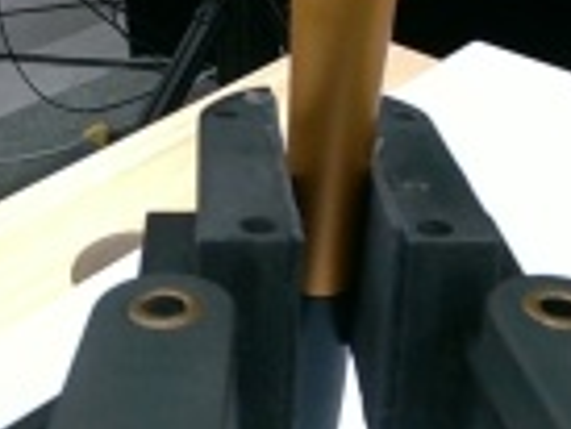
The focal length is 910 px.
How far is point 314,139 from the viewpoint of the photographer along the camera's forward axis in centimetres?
9.1

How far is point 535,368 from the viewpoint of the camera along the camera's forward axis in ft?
0.219

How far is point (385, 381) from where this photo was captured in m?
0.087

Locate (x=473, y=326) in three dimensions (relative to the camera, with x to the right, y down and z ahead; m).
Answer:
(0.016, 0.010, 0.083)

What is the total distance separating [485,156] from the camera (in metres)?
0.424

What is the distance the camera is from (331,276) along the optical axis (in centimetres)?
9.8

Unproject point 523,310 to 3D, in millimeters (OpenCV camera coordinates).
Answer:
(19, 7, 74)

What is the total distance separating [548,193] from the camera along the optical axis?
1.289ft

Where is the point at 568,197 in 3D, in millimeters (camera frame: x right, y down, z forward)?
(118, -8, 389)

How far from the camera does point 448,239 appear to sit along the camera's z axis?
0.080 meters

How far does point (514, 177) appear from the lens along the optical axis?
40.8 centimetres

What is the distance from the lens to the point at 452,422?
8.7 cm
